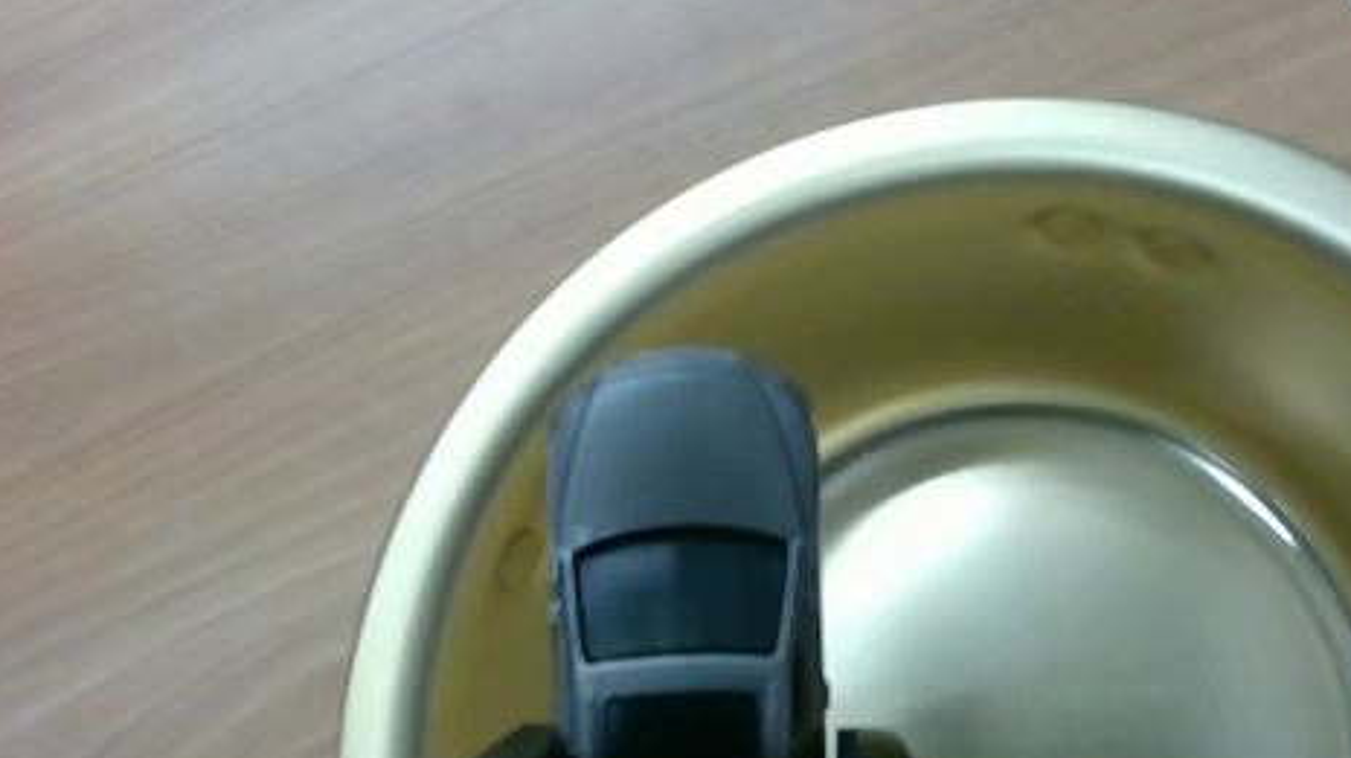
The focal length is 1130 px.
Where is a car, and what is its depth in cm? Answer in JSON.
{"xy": [684, 599], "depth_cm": 10.5}
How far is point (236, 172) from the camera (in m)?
0.263
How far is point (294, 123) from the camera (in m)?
0.263
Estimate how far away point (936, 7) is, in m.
0.231
